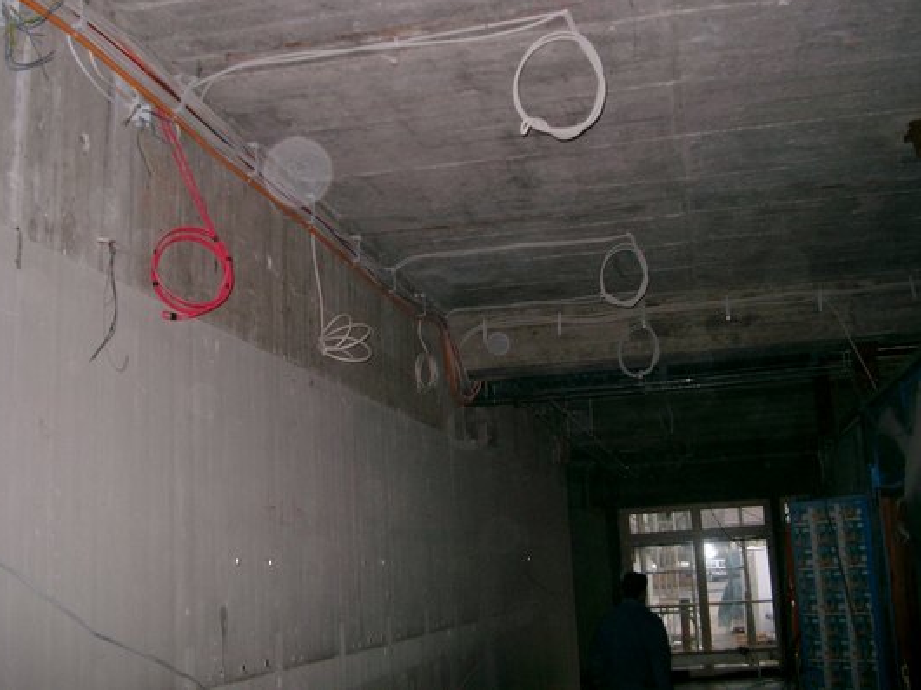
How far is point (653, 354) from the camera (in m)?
6.63
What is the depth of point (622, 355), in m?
6.63
